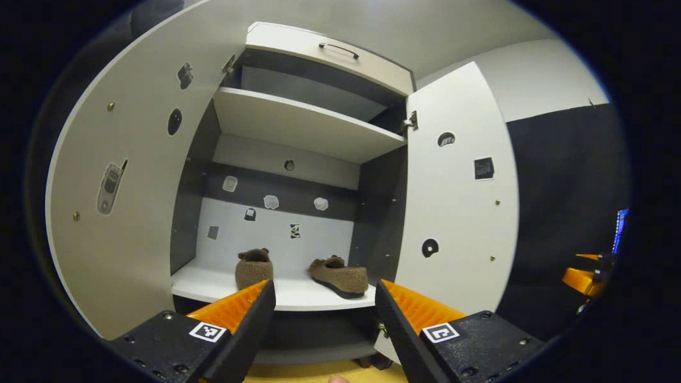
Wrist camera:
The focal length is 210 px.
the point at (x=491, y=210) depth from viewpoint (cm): 23.9
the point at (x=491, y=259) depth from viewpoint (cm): 21.7
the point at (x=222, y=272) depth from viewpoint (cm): 41.8
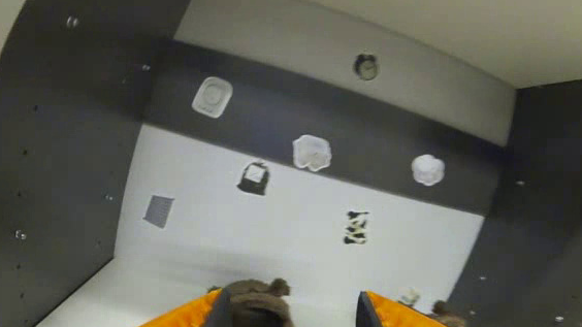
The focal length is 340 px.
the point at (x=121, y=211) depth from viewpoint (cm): 38.7
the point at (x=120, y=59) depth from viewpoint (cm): 25.2
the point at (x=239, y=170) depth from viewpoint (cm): 39.5
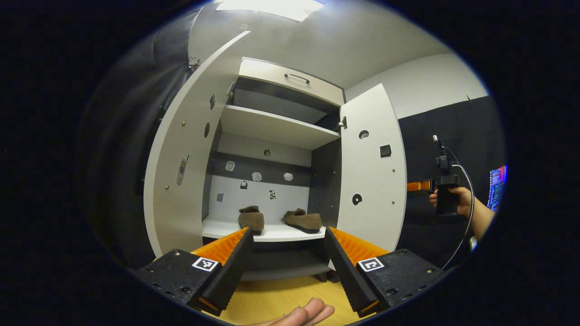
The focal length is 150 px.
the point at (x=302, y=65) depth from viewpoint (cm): 159.7
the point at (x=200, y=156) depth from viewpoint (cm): 27.4
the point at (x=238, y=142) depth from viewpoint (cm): 66.7
